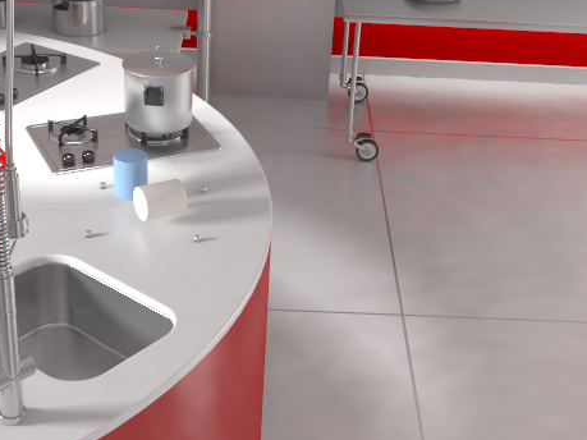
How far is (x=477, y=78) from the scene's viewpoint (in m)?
5.86

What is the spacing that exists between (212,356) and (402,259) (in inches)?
81.6

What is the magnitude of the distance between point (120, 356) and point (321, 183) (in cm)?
237

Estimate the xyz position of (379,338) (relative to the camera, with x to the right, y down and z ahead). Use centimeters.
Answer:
(29, 40, 381)

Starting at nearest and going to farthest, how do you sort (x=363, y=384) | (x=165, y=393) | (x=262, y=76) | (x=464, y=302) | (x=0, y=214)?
(x=0, y=214) < (x=165, y=393) < (x=363, y=384) < (x=464, y=302) < (x=262, y=76)

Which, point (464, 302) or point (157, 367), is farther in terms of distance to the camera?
point (464, 302)

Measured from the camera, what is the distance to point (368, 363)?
3.68 m

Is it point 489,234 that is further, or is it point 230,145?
point 489,234

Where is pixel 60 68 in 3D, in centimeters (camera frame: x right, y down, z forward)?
(-70, -46, 340)

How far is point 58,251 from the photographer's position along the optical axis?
8.23 feet

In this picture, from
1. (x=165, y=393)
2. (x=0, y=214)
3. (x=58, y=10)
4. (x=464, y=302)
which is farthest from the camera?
(x=58, y=10)

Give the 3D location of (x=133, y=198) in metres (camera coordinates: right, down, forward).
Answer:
(-0.37, -0.05, 2.62)

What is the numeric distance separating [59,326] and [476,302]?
1.88 meters

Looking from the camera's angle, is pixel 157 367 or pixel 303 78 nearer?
pixel 157 367

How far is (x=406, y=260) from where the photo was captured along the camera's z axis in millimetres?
4253

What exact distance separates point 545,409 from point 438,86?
2563mm

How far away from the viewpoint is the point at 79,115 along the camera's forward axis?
3131 millimetres

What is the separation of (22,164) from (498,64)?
11.5 feet

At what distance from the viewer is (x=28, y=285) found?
249 centimetres

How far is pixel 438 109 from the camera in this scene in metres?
5.50

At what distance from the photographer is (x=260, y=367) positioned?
106 inches

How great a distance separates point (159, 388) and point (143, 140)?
1024 mm

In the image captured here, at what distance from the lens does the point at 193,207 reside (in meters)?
2.71
